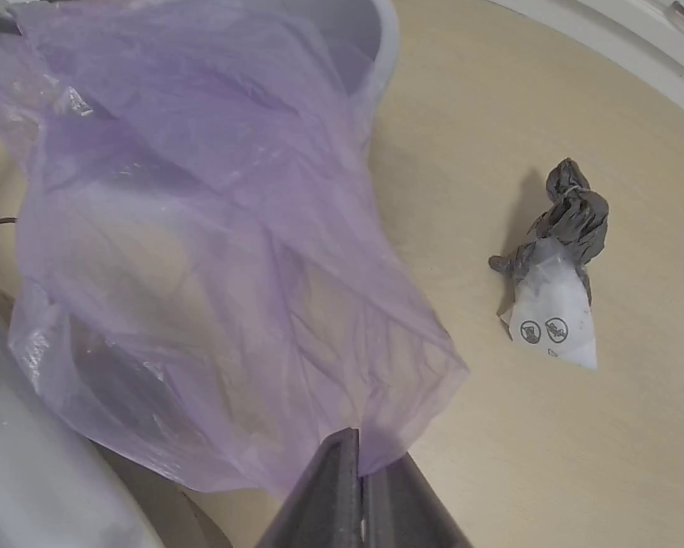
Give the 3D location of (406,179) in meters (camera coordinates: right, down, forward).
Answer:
(0.080, -0.117, 0.392)

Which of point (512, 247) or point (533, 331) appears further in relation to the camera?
point (512, 247)

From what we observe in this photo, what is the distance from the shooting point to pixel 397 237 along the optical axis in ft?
1.226

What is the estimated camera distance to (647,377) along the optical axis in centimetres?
30.4

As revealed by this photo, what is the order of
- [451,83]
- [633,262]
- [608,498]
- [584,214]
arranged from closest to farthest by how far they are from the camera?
[584,214]
[608,498]
[633,262]
[451,83]

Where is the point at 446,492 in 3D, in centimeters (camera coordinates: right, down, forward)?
(10.9, 23.4, 30.2)

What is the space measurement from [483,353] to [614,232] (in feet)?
0.828

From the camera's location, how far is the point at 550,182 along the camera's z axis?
30.9 centimetres

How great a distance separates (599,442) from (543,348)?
0.541 feet

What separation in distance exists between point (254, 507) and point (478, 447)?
25.3 centimetres

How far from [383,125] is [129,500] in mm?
452

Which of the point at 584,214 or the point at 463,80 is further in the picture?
the point at 463,80

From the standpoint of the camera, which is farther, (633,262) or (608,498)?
(633,262)

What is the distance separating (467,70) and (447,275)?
0.328m

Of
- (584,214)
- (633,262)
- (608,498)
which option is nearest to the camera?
(584,214)

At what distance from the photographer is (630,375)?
308 millimetres

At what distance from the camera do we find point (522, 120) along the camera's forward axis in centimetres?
40.0

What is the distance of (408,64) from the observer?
43.7 cm

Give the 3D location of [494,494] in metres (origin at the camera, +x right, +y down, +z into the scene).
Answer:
(0.164, 0.242, 0.296)

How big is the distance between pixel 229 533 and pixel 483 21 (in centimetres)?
84.3

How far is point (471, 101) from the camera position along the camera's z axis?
0.413 m

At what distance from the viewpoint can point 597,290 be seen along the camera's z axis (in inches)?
13.25

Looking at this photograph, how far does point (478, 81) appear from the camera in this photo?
42.1 cm
